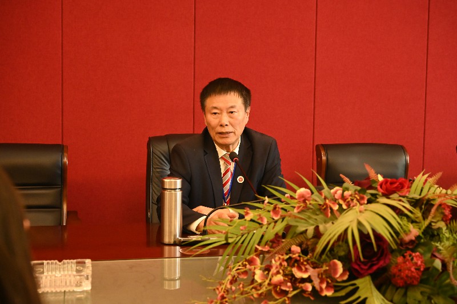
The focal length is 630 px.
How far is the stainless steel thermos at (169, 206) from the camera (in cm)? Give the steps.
Edges: (171, 176), (171, 244)
Actual size across the line of sight: about 22.9 cm
Size in pixels = 244 - 176 = 68 px
Distance = focal length * actual size / size in pixels = 630 * 22.9 / 68 = 212.2 cm
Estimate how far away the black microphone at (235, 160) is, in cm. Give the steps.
Edges: (235, 152), (204, 235)
Actual size across the line of sight: about 30.6 cm
Size in pixels = sqrt((235 - 204)^2 + (235 - 152)^2) = 89 px
Distance = focal length * actual size / size in pixels = 630 * 30.6 / 89 = 216.6 cm
